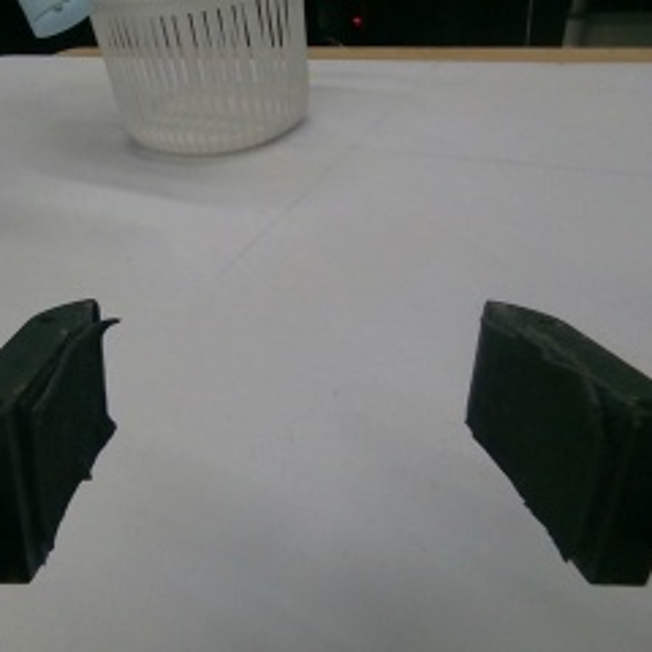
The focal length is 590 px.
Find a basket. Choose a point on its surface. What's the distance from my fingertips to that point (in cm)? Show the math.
Where the fingertips would meet: pixel (287, 360), depth ~ 11.2 cm
Basket: pixel (205, 58), depth ~ 31.2 cm
Forward = object depth - fingertip depth = 31.2 - 11.2 = 20.0 cm
Right of the fingertips ~ -2.8 cm
Down from the fingertips ~ -14.8 cm
Total distance = sqrt(forward**2 + right**2 + down**2) = sqrt(20.0**2 + (-2.8)**2 + (-14.8)**2) = 25.0 cm
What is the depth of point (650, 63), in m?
0.35
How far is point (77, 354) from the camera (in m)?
0.09
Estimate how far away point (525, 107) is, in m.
0.34
